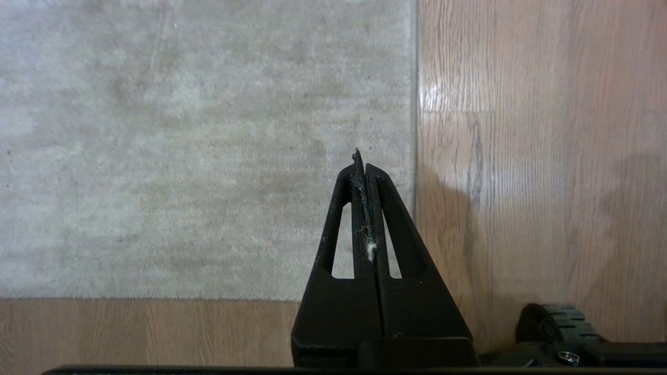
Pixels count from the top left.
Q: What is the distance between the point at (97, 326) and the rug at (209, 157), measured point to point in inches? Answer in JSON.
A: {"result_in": 15.4}
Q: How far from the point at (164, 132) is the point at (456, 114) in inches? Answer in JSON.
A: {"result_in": 20.5}
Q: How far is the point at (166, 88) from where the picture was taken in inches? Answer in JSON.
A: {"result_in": 23.7}
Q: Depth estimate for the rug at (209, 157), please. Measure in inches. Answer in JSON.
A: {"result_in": 23.7}
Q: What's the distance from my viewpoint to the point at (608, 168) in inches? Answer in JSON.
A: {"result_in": 23.0}
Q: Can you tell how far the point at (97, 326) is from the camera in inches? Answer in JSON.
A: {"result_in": 24.9}
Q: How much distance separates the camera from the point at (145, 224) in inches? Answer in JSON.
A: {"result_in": 24.1}
